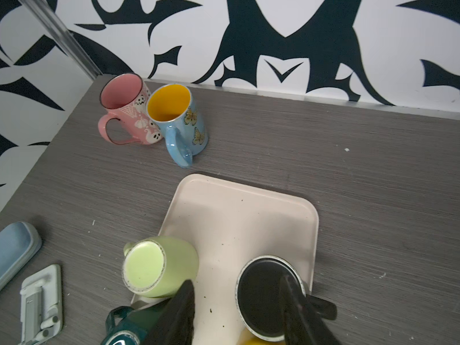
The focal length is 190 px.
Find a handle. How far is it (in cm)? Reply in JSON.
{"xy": [178, 149], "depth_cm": 32.9}
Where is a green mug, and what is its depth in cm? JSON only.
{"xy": [161, 261], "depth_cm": 24.4}
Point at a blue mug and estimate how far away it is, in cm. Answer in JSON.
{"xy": [172, 111], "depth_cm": 39.2}
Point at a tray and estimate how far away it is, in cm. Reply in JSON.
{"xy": [239, 222], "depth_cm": 35.4}
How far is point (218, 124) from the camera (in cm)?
45.5
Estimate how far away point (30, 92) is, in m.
0.51
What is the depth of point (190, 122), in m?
0.35
